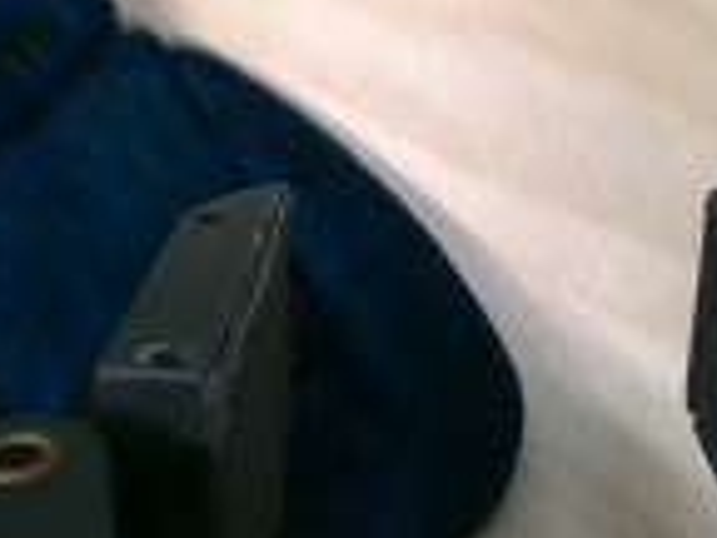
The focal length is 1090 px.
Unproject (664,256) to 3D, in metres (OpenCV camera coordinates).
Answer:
(0.041, -0.002, 0.144)

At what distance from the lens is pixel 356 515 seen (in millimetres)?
108

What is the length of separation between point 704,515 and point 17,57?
0.376 feet

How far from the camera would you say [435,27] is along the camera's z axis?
0.162 metres

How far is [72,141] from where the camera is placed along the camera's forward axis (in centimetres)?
15.1

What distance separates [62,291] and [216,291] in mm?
61

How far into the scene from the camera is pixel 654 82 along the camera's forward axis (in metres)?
0.153

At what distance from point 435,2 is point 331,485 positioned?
83 mm

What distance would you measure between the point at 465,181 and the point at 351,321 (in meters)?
0.038

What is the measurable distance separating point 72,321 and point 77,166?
26 mm

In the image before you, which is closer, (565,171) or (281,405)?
(281,405)

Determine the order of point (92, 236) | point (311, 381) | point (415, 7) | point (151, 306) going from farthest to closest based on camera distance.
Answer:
point (415, 7), point (92, 236), point (311, 381), point (151, 306)

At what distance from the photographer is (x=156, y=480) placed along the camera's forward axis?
0.071 m

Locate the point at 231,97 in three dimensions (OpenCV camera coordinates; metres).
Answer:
(-0.018, -0.025, 0.155)

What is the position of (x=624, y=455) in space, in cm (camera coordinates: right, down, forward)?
(3.3, 2.3, 13.6)

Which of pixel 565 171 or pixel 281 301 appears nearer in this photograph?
pixel 281 301

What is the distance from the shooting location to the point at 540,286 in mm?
145

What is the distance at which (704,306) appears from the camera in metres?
0.101

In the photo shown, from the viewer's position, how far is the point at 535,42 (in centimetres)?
15.8

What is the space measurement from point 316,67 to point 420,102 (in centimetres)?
1.7

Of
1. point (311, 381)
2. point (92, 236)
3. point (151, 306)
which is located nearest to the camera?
point (151, 306)

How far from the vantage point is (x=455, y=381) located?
12.0 centimetres
